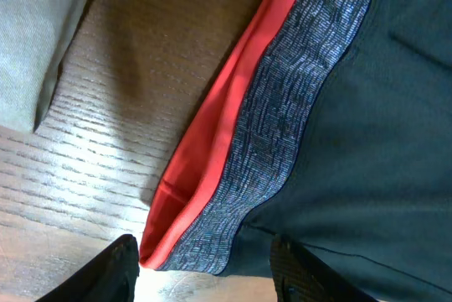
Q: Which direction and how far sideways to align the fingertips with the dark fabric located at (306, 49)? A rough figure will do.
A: Roughly 51 mm to the right.
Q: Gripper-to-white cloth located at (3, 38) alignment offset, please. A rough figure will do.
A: Roughly 63 mm to the left and 67 mm up.
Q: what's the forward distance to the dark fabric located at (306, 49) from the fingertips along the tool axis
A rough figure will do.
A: The dark fabric located at (306, 49): 73 mm.
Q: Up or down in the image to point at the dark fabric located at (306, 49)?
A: Move up in the image.
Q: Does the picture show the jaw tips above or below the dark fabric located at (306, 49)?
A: In the picture, the jaw tips are below the dark fabric located at (306, 49).
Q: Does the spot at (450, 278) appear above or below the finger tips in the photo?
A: In the photo, the spot at (450, 278) is below the finger tips.
